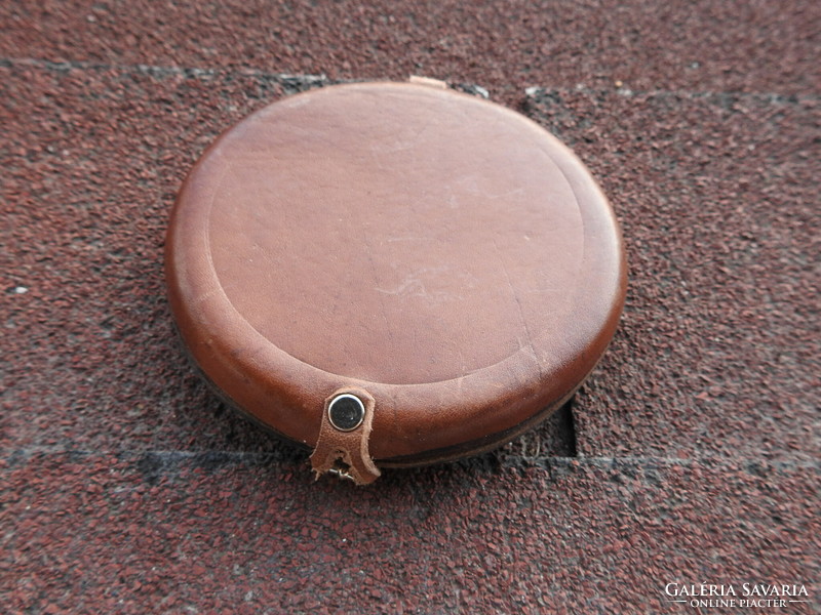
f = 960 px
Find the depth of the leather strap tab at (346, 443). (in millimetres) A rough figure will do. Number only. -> 251
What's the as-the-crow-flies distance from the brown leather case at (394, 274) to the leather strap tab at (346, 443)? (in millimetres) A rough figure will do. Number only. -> 51
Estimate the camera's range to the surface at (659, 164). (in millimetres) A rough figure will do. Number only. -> 364
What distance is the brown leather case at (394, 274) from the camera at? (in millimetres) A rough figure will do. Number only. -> 272
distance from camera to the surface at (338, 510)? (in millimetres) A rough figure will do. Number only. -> 277
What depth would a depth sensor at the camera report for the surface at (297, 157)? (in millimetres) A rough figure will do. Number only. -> 294
